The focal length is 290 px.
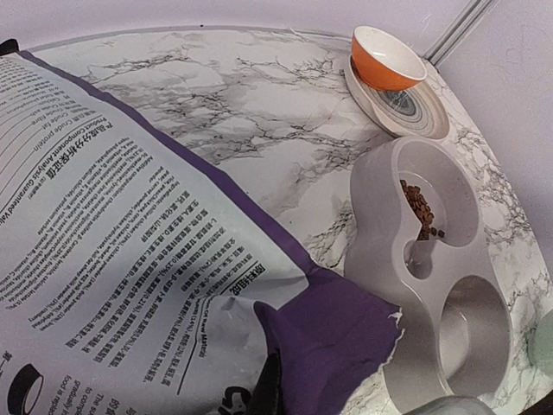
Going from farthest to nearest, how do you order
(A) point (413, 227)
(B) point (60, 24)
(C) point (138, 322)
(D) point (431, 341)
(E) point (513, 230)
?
(E) point (513, 230)
(B) point (60, 24)
(A) point (413, 227)
(D) point (431, 341)
(C) point (138, 322)

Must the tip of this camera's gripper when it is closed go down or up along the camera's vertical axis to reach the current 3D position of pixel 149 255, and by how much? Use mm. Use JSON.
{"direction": "up", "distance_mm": 36}

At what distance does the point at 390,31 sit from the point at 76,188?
60.6cm

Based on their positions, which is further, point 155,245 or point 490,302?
point 490,302

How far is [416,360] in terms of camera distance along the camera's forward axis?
198 mm

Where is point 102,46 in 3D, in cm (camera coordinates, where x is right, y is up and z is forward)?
(-22.0, 20.4, 27.0)

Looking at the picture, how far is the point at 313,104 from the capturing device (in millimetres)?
331

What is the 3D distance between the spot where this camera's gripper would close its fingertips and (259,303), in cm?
2.5

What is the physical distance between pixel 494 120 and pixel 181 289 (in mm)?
683

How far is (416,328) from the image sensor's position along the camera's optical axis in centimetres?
20.3

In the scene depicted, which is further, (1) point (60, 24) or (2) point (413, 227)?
(1) point (60, 24)

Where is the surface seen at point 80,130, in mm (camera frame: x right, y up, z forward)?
(-95, 39, 112)

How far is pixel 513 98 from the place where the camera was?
1.472 feet

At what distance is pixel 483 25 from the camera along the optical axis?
45.1cm

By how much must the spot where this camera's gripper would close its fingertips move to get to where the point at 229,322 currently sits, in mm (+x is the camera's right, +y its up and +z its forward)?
(-20, 13, 7)

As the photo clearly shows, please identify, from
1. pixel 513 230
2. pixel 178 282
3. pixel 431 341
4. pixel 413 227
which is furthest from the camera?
pixel 513 230

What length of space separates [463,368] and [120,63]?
50.8 centimetres

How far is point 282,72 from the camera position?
1.117 feet

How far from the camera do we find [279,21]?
1.310ft

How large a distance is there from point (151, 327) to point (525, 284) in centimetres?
51.2

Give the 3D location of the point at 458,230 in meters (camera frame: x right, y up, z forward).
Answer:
(0.196, -0.019, 0.284)

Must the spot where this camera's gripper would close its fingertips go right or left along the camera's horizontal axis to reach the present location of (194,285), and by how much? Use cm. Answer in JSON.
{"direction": "left", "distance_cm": 3.8}

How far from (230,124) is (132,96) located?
0.108 metres

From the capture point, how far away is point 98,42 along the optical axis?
0.271 meters

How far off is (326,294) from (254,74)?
0.286 m

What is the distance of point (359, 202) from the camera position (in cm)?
27.6

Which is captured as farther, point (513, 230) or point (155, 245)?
point (513, 230)
